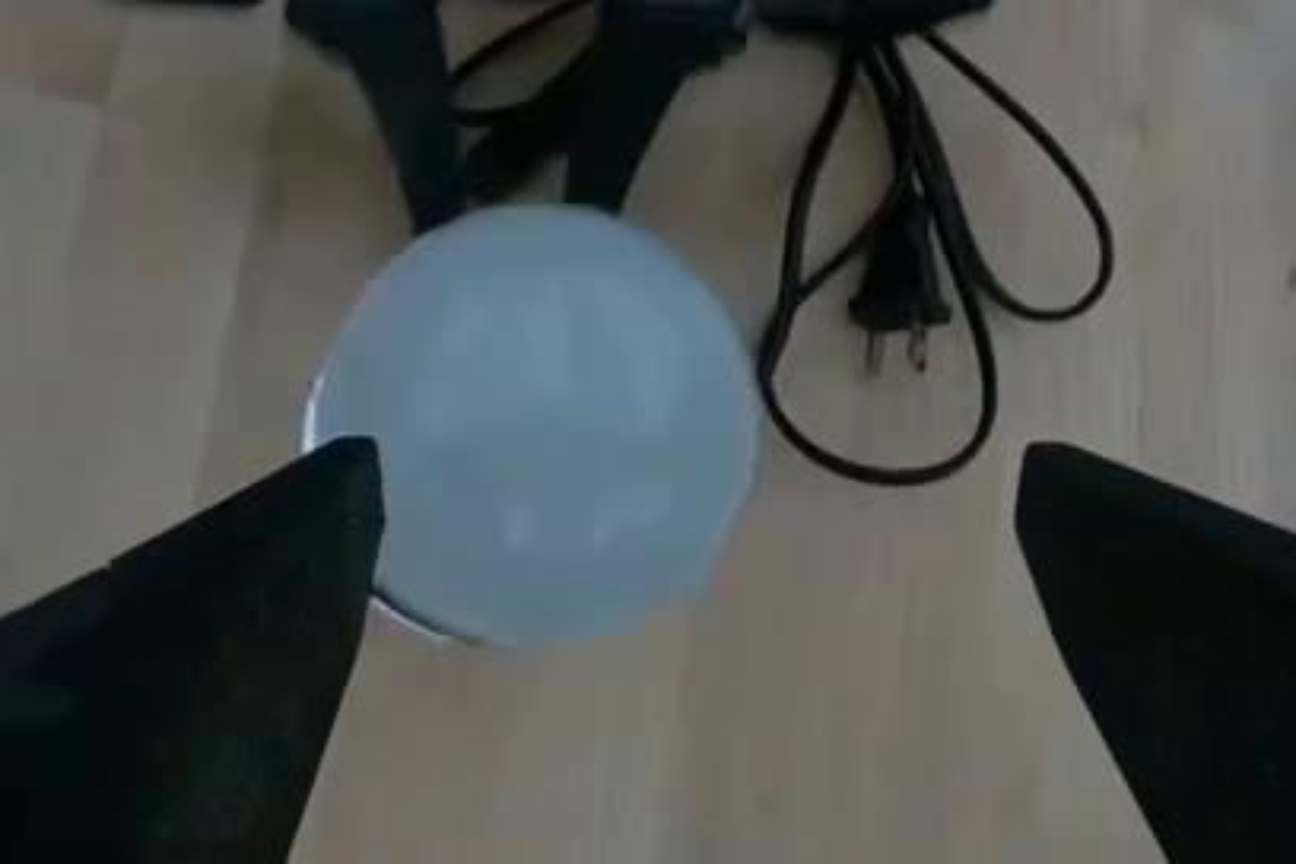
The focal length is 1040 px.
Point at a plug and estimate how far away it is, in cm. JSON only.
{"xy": [900, 306], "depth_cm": 28.9}
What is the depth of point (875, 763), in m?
0.28
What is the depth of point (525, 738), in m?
0.27
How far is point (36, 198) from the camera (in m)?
0.27
